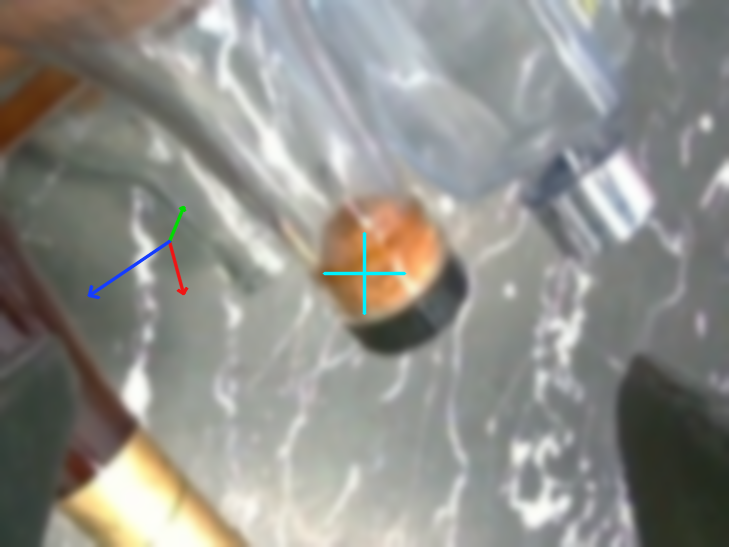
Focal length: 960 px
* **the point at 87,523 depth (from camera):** 25 cm
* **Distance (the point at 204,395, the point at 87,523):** 15 cm
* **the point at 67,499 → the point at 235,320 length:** 16 cm
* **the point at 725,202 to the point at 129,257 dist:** 28 cm
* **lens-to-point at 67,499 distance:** 24 cm
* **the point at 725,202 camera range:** 46 cm
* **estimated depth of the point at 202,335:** 39 cm
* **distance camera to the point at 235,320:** 39 cm
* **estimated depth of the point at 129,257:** 38 cm
